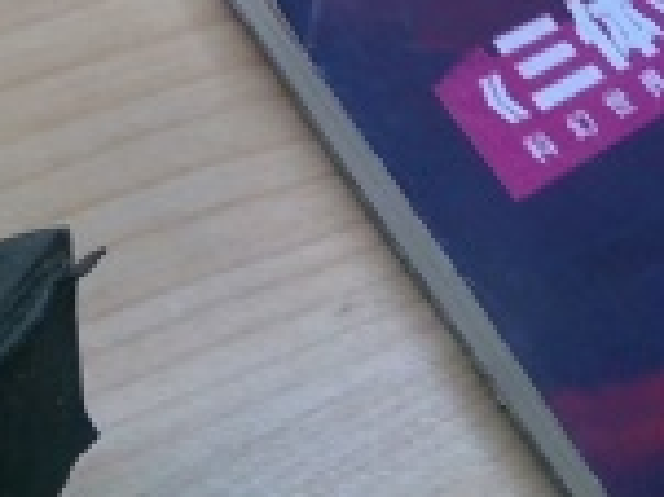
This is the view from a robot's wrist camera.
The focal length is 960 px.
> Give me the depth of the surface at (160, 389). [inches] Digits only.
5.2
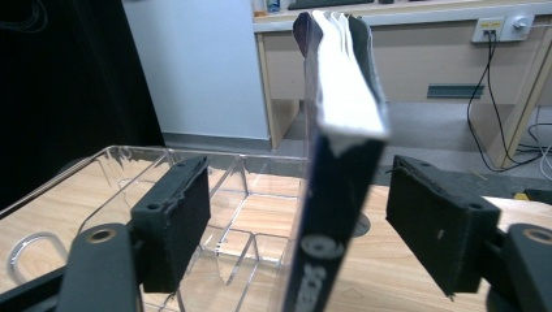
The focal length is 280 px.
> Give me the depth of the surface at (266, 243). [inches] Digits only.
13.7
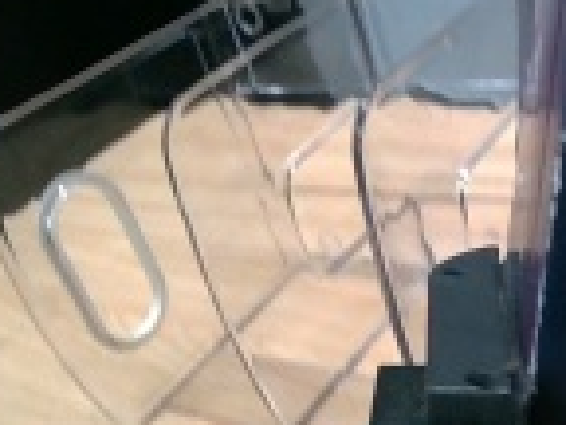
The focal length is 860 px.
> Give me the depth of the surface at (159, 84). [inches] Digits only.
15.5
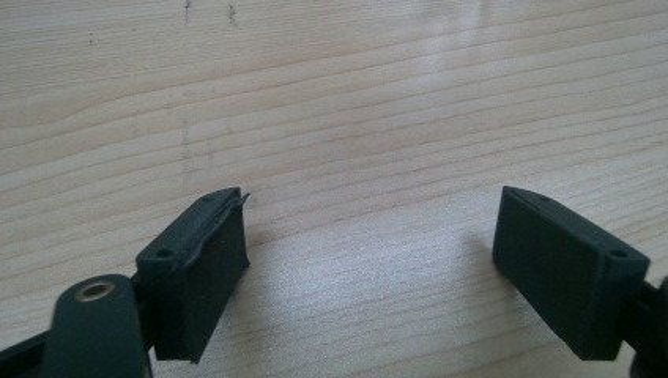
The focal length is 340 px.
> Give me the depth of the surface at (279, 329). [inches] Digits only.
3.9
